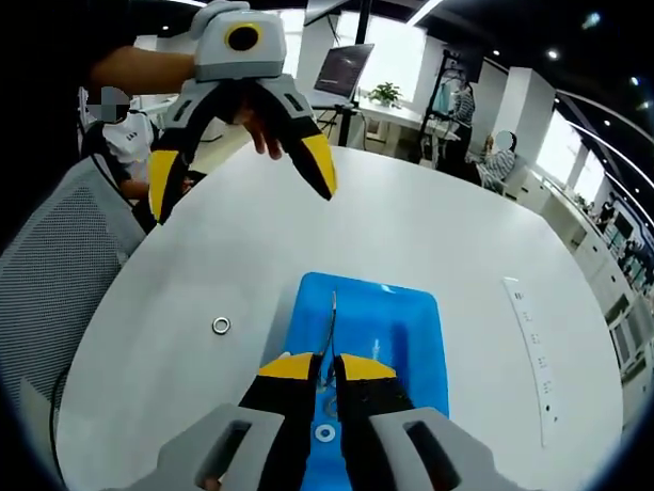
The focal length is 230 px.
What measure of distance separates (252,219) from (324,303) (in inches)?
7.14

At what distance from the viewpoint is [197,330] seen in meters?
0.18

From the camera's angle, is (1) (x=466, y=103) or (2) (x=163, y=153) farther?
(1) (x=466, y=103)

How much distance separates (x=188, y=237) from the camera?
270mm

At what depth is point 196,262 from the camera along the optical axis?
0.796 feet

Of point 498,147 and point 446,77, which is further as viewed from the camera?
point 498,147

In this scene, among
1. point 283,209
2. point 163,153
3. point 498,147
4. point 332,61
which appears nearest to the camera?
point 163,153

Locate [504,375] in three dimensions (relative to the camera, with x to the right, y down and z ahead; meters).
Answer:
(0.213, 0.153, 0.172)

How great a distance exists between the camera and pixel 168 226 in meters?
0.28

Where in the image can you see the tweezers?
(330, 337)

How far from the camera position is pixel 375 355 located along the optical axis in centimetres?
18.9

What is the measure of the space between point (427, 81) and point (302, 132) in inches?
169.23

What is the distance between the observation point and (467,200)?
51.4 cm

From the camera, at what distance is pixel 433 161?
1.91 meters

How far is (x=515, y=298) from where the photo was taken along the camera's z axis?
26.8cm

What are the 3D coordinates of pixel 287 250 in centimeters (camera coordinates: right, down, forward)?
(-5.0, 0.6, 28.0)

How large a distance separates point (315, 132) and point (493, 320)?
1.017ft

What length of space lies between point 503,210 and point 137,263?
861mm
